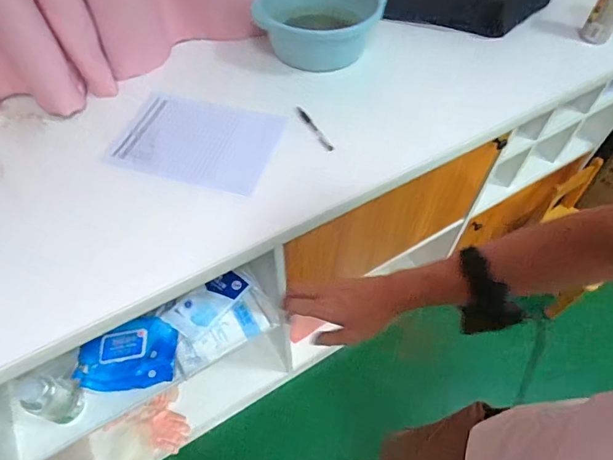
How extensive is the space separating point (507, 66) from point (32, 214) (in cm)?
120.4

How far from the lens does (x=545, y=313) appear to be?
1.536 ft

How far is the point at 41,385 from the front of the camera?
2.736 feet

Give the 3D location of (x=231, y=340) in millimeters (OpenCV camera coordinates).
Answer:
(-170, 251, 952)

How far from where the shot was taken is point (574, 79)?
1.127 m

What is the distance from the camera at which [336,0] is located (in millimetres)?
1001

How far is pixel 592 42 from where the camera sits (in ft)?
3.471

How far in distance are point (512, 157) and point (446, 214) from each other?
0.784 ft

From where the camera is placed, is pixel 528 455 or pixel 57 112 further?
pixel 57 112

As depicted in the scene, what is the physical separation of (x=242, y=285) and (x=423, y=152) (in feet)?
2.297

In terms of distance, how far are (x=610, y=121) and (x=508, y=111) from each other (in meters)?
0.505

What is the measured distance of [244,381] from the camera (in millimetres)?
1366

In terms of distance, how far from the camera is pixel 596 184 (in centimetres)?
152.3

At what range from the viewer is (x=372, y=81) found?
1062 millimetres

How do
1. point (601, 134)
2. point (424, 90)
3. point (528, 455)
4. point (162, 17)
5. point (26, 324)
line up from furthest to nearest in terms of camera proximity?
point (601, 134)
point (424, 90)
point (162, 17)
point (26, 324)
point (528, 455)

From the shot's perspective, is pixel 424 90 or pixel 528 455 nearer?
pixel 528 455

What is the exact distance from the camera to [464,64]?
1096mm

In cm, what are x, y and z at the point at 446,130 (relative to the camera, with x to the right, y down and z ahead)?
(42.6, -30.3, 124.1)

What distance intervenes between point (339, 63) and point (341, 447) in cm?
112.5

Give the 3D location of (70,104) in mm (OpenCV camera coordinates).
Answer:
(-469, -249, 819)

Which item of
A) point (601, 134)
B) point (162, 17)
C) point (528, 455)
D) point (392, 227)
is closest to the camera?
point (528, 455)

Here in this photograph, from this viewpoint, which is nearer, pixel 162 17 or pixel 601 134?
pixel 162 17

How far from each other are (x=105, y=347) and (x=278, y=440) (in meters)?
0.687
